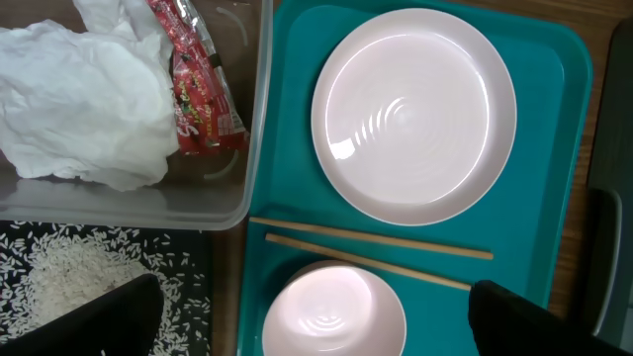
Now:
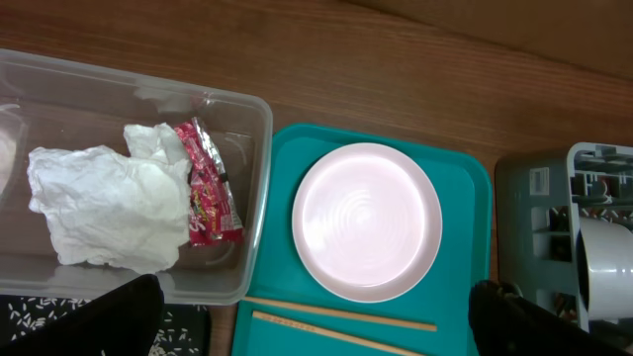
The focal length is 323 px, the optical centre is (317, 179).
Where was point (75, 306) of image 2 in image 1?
[56, 227]
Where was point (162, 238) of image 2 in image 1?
[144, 146]
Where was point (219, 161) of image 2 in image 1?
[206, 38]
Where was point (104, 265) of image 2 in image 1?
[75, 179]
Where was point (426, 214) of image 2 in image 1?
[494, 113]
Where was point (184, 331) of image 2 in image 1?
[186, 256]
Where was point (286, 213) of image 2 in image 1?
[303, 112]
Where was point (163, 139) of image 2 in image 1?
[130, 10]
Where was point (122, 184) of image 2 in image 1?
[83, 74]
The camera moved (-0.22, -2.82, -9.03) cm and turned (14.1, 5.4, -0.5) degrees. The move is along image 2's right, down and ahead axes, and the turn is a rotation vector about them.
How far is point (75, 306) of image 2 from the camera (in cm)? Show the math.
Same point in image 1: (56, 227)
Lens distortion: small
Without the rotation = (56, 227) rotated by (-14.1, -5.4, 0.5) degrees = (-22, 319)
Parallax in x = -22 − 75 = -97 px
Pixels from centre = -22 − 317 = -339 px
Depth = (focal length × move right − pixels from centre × move ahead) ÷ parallax = (323 × (-0.22) − (-339) × (-9.03)) ÷ (-97) = (-71.06 − 3061.17) ÷ (-97) = -3132.23 ÷ (-97) = 32.3 cm
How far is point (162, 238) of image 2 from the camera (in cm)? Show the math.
Same point in image 1: (144, 146)
Lens distortion: small
Without the rotation = (144, 146) rotated by (-14.1, -5.4, 0.5) degrees = (102, 225)
Parallax in x = 102 − 162 = -60 px
Pixels from centre = 102 − 317 = -215 px
Depth = (focal length × move right − pixels from centre × move ahead) ÷ parallax = (323 × (-0.22) − (-215) × (-9.03)) ÷ (-60) = (-71.06 − 1941.45) ÷ (-60) = -2012.51 ÷ (-60) = 33.5 cm
